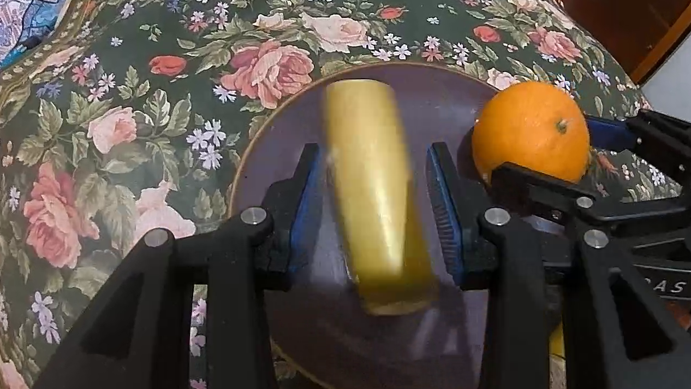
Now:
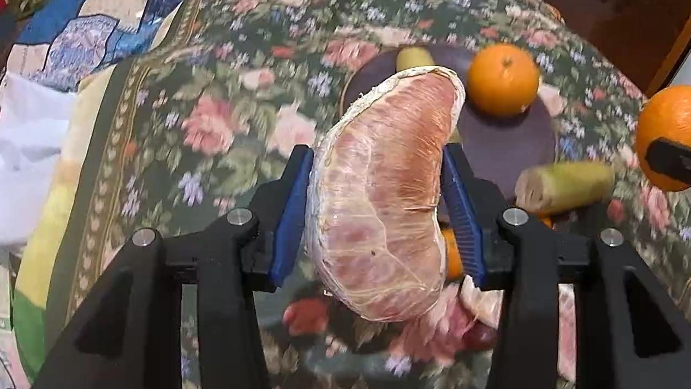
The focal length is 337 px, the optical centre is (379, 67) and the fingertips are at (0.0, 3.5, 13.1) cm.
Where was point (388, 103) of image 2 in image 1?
out of view
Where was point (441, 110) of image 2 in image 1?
out of view
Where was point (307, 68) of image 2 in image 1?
[188, 110]
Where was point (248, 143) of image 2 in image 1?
[99, 254]
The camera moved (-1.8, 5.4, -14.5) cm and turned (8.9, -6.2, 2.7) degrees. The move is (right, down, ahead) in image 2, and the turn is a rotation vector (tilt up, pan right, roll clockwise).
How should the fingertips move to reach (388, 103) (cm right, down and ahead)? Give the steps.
Match in image 1: out of view, so can't triangulate
Depth ≈ 12.0 cm
Right of the camera = (x - centre x) · depth / focal length = (388 - 379) · 12.0 / 337 = 0.3 cm
Down from the camera = (y - centre y) · depth / focal length = (103 - 67) · 12.0 / 337 = 1.3 cm
Offset = (right, down, depth) - fingertips = (0.3, 1.3, 12.0) - (0.0, 3.5, 13.1) = (0.3, -2.2, -1.1) cm
Between the fingers? no
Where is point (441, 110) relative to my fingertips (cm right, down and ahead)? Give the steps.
Match in image 1: out of view, so can't triangulate
Depth ≈ 12.5 cm
Right of the camera = (x - centre x) · depth / focal length = (441 - 379) · 12.5 / 337 = 2.3 cm
Down from the camera = (y - centre y) · depth / focal length = (110 - 67) · 12.5 / 337 = 1.6 cm
Offset = (right, down, depth) - fingertips = (2.3, 1.6, 12.5) - (0.0, 3.5, 13.1) = (2.3, -1.9, -0.6) cm
Between the fingers? no
